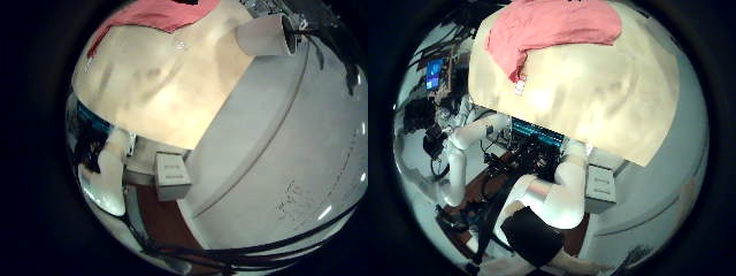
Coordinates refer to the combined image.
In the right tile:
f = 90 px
Along the viewing direction, how far away is the table near (598, 92), in m? Roughly is fine. Leave out the unit. Answer: 0.24
Which one is less deep in the scene, the white arm bases near (552, 195) or the spot at pixel (597, 159)? Answer: white arm bases near (552, 195)
What is the Euclidean distance between the table near (598, 92) and the white arm bases near (552, 195), in m? Roughly is fine. Leave out the unit. Answer: 0.31
How far is the spot at pixel (578, 195) located from the spot at pixel (597, 159), in m? Roughly is fine. Leave out the unit. Answer: 1.26
What's the as-the-crow-flies distance from the spot at pixel (554, 91) to the spot at pixel (570, 169), in m? Roughly is fine. Leave out the unit. Answer: 0.26
Is the spot at pixel (570, 169) or is the spot at pixel (501, 133) the farther one from the camera? Answer: spot at pixel (501, 133)
Tell me how far into the scene the spot at pixel (578, 195) sits, measured from the camera. (in m) Roughly is fine. Leave out the unit. Answer: 0.16
